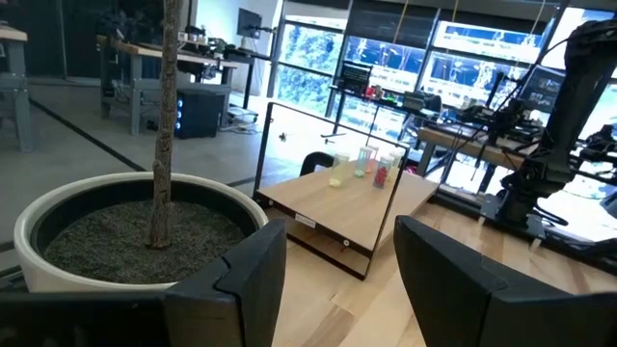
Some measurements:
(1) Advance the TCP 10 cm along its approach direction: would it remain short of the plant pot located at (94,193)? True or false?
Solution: false
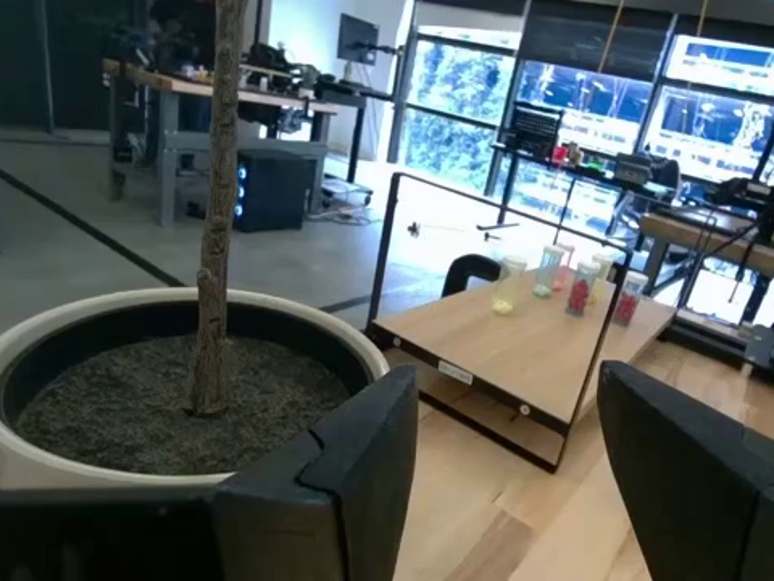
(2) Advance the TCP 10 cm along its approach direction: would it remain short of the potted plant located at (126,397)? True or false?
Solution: false
